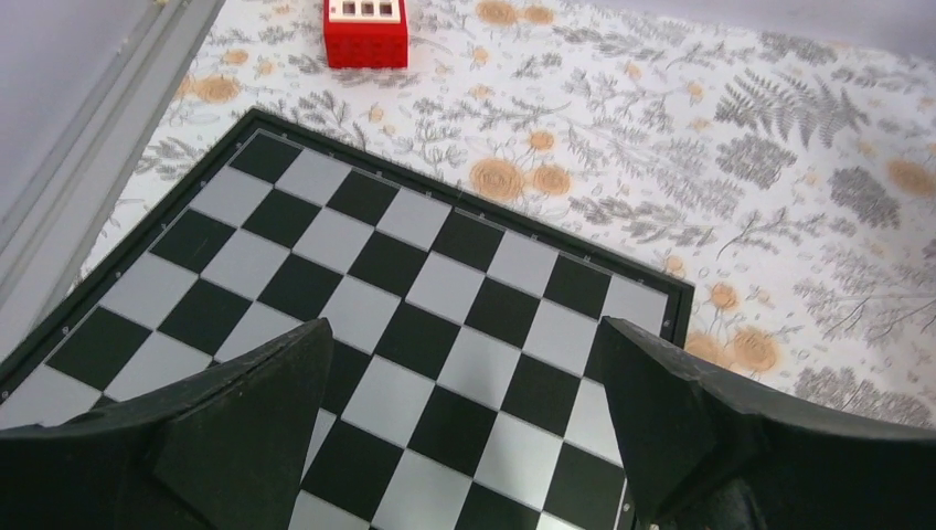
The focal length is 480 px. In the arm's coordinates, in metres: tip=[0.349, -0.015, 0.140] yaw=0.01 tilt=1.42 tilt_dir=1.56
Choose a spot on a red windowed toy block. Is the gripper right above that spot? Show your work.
Red windowed toy block: pixel (365, 22)
Spot straight below the gripper: (441, 415)
Offset right in the image ≈ -0.068 m
Offset up in the image ≈ 0.292 m
Image right, in the arm's axes = (cos(yaw), sin(yaw)) = (cos(0.01), sin(0.01)) = (1.000, 0.010)
Image up, in the arm's axes = (-sin(yaw), cos(yaw)) = (-0.010, 1.000)
Move = offset right * image right + offset up * image up = -0.068 * (1.000, 0.010) + 0.292 * (-0.010, 1.000) = (-0.071, 0.291) m
Target = tip + move = (0.349, -0.015) + (-0.071, 0.291) = (0.278, 0.276) m
Distance to move = sqrt((-0.071)^2 + 0.291^2) = 0.300 m
Lined up (within 0.02 m)? 0.300 >= 0.02, so no
